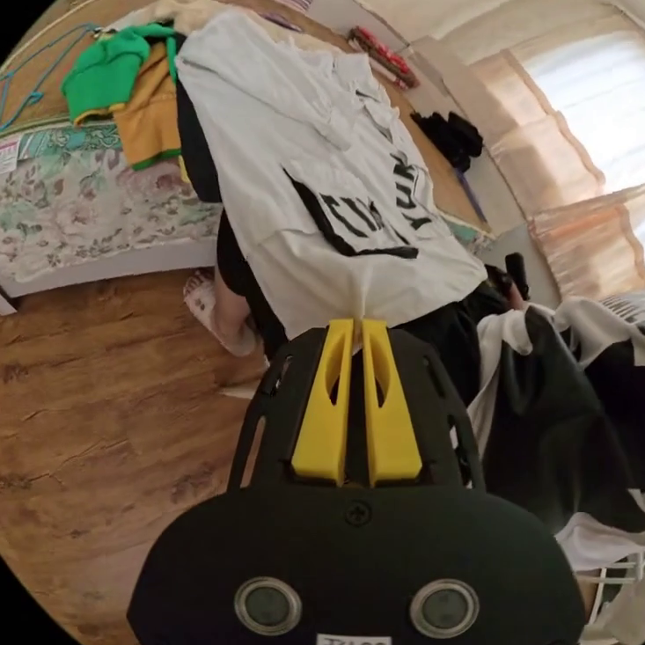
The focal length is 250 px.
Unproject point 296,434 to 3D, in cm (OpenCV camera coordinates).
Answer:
(-0.9, 3.4, 7.2)

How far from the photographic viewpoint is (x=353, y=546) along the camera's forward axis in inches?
1.56

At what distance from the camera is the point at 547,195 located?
3.466ft

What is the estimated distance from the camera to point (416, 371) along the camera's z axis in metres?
0.086

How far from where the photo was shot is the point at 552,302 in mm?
1268

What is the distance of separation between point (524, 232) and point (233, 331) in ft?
6.012

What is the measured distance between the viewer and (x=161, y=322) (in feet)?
2.022

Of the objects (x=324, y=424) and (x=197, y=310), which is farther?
(x=197, y=310)

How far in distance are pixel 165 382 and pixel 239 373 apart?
0.208 metres

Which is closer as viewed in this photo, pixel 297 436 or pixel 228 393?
pixel 297 436

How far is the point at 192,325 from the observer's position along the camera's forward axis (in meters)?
0.661

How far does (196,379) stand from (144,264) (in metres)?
0.342

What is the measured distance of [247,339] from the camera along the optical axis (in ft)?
2.248

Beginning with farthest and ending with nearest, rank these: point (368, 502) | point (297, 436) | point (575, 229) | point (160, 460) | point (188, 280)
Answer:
point (575, 229) > point (188, 280) > point (160, 460) > point (297, 436) > point (368, 502)

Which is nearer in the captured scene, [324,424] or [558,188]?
[324,424]

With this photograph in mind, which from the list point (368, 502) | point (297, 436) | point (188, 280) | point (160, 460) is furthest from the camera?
point (188, 280)

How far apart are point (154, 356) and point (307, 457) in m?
0.680

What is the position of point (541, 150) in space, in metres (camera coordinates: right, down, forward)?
(1.404, -1.177, 0.978)

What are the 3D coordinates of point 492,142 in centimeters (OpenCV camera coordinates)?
(112.6, -127.4, 118.3)

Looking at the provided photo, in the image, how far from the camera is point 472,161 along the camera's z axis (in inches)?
51.42

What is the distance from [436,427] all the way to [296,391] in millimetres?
48

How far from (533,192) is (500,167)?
289 millimetres

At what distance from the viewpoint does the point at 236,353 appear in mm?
683
